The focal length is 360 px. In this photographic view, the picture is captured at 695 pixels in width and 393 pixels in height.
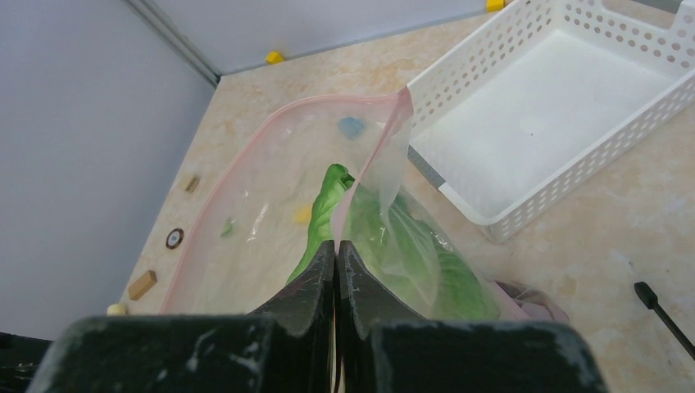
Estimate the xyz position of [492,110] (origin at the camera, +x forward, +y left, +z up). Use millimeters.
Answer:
(465, -191, 116)

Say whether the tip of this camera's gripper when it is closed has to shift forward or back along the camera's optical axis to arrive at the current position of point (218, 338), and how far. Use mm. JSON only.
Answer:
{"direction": "back", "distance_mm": 116}

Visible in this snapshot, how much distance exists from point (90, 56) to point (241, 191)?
654 mm

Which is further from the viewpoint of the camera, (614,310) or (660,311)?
(614,310)

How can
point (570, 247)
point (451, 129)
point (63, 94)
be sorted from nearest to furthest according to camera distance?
point (570, 247) < point (451, 129) < point (63, 94)

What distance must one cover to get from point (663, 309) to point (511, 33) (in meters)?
0.350

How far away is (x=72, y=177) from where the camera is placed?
61.3 centimetres

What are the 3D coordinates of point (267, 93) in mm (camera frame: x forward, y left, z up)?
(712, 161, 212)

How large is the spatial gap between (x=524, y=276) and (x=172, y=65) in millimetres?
804

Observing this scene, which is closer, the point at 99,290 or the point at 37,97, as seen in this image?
the point at 37,97

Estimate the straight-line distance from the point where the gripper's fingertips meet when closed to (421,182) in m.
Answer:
0.333

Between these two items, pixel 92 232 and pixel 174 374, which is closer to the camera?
pixel 174 374

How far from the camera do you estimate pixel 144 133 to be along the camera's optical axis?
726 millimetres

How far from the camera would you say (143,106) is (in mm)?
725

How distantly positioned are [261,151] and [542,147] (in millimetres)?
351

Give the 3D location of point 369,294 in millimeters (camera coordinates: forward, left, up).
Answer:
(88, -5, -24)

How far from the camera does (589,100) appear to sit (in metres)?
0.414

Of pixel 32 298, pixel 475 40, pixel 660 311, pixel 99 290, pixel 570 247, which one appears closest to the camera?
pixel 660 311

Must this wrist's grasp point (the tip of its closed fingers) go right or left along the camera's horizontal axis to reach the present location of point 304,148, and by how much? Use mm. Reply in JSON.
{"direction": "left", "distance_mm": 21}

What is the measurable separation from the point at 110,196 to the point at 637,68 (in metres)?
0.842

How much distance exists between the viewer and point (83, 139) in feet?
2.058

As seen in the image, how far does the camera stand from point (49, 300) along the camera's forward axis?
581 millimetres

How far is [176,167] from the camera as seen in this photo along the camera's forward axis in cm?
79.1

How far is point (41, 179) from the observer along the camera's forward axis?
573 millimetres

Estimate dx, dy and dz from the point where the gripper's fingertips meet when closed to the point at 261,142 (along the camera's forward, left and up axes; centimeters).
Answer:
(4.7, 4.4, 5.2)

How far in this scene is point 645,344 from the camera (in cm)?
29.7

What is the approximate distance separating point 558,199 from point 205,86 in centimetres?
79.8
